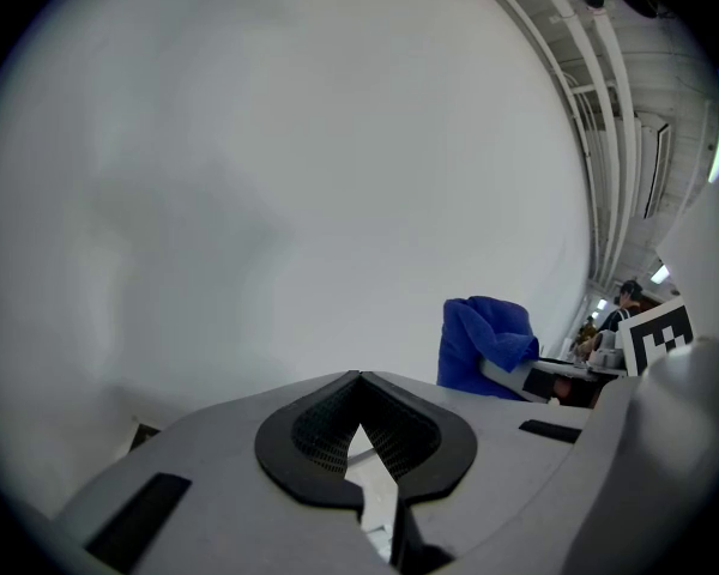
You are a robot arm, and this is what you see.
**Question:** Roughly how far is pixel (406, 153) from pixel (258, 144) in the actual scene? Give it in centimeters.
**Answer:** 30.8 cm

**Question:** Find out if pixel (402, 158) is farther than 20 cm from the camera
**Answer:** Yep

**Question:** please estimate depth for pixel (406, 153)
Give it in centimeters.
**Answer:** 34.5 cm

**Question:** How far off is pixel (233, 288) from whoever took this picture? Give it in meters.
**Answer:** 0.306 m

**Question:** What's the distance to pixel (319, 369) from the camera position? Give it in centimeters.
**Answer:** 41.3 cm

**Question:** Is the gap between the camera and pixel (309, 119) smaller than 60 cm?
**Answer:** Yep

